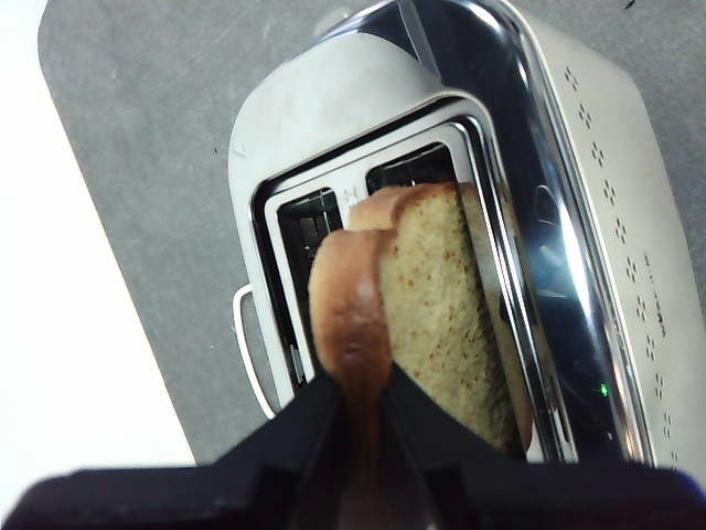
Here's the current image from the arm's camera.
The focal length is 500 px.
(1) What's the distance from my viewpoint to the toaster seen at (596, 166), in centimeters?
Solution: The depth is 16.3 centimeters.
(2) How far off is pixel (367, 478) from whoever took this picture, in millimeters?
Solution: I'd say 106 millimeters.
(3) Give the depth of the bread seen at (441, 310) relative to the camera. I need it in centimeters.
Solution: Estimated at 15.3 centimeters.
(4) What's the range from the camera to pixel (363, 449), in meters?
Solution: Pixel (363, 449) sits about 0.106 meters away.
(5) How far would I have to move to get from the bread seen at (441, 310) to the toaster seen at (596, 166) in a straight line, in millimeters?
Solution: Estimated: 70 millimeters.
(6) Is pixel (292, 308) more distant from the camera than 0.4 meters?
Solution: nope
